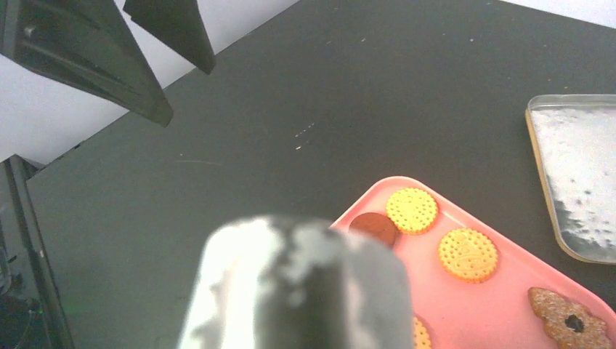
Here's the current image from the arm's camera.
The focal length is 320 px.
- Let me know the length of the dark brown cookie @ (370, 222).
Options: 8.4 cm | 4.1 cm
- 4.1 cm
- In this picture, how far from the camera is the pink tray?
Options: 39.9 cm | 24.8 cm
- 24.8 cm
- I'd like the distance from the camera to the dark brown cookie @ (370, 222).
Options: 50.3 cm | 17.3 cm | 29.5 cm | 85.9 cm
- 29.5 cm
- Measure the straight-line distance from the pink tray @ (478, 315) to the dark brown cookie @ (370, 222).
Options: 11.2 cm | 41.6 cm | 5.9 cm | 21.6 cm
- 11.2 cm
